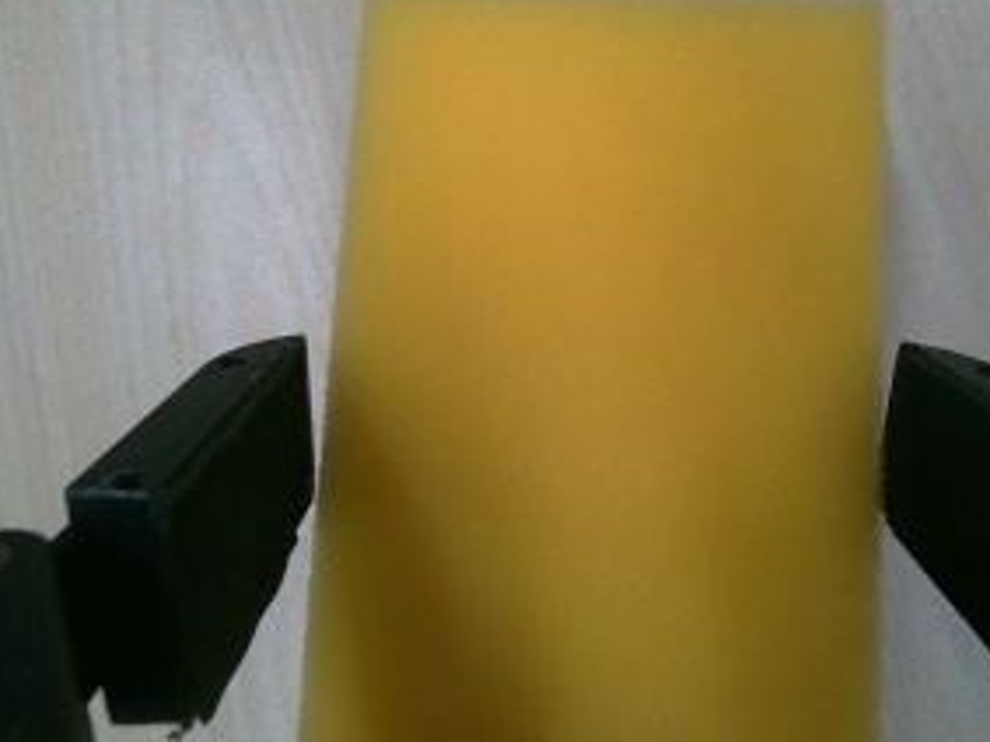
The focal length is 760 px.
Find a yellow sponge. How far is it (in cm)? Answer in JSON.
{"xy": [596, 579], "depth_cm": 7.9}
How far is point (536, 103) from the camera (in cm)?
9.7
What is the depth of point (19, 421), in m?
0.133
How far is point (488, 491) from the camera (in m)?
0.080
